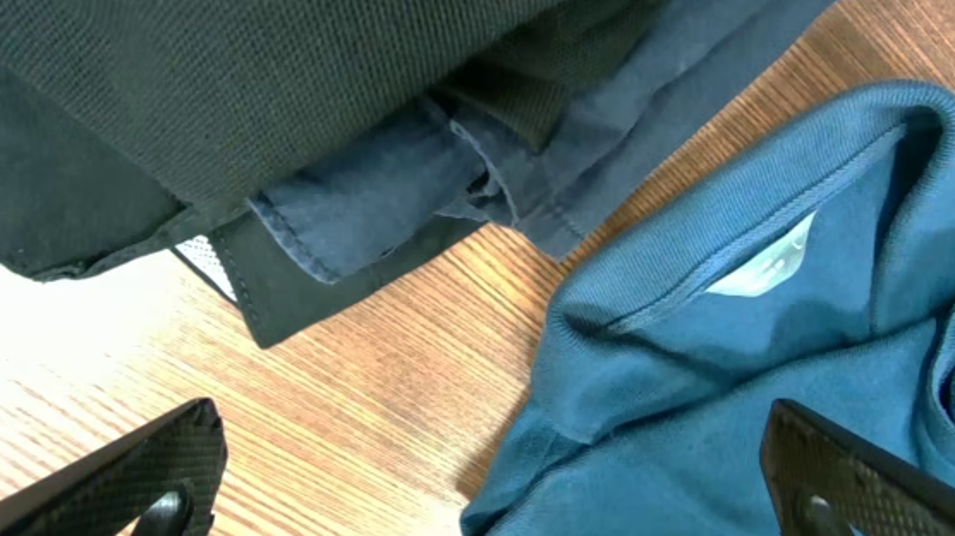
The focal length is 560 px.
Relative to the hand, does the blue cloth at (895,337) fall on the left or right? My answer: right.
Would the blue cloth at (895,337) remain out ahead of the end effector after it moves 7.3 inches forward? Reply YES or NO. NO
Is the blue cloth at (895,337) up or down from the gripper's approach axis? Go down.
